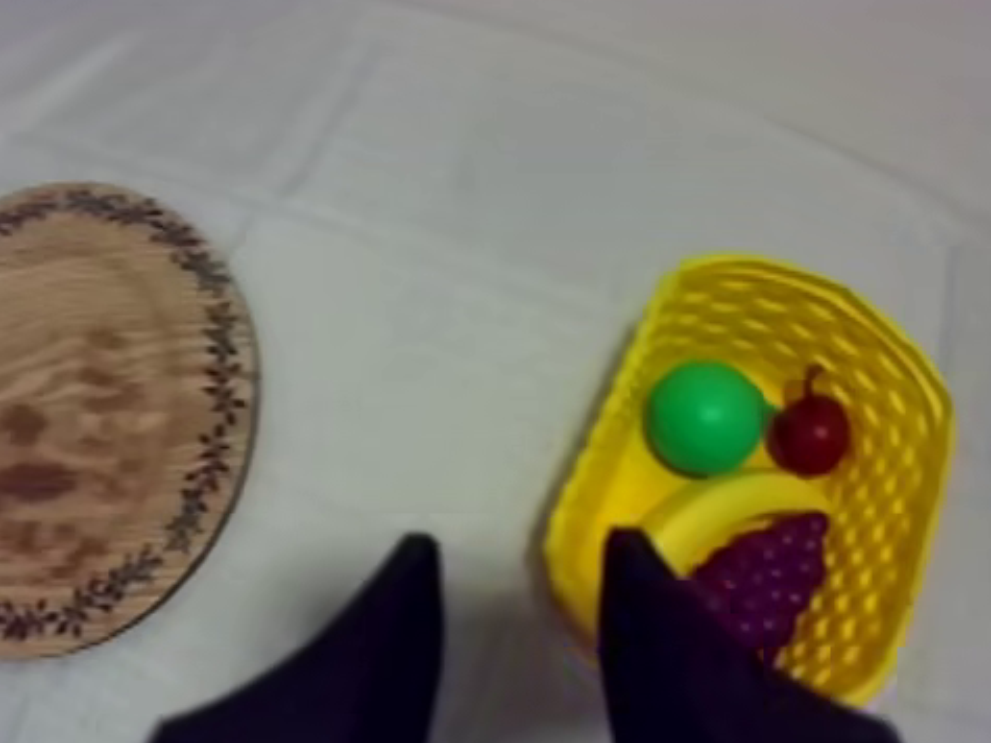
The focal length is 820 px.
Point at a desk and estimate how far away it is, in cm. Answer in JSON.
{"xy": [453, 293], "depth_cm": 48.4}
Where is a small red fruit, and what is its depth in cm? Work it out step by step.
Location: (812, 428)
Edges: (786, 469), (836, 399)
Size in the image = √((836 − 786)² + (469 − 399)²) = 86 px
Real size ≈ 4.9 cm
Distance from the camera = focal length × real size ÷ size in the image = 820 × 4.9 ÷ 86 = 46.7 cm
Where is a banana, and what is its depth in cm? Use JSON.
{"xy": [741, 501], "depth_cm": 42.3}
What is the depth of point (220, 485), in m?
0.410
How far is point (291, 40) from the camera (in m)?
0.537
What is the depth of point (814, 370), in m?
0.454
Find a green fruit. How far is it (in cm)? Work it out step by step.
Location: (706, 414)
Edges: (664, 462), (744, 374)
Size in the image = √((744 − 664)² + (462 − 374)²) = 119 px
Real size ≈ 6.4 cm
Distance from the camera = focal length × real size ÷ size in the image = 820 × 6.4 ÷ 119 = 44.1 cm
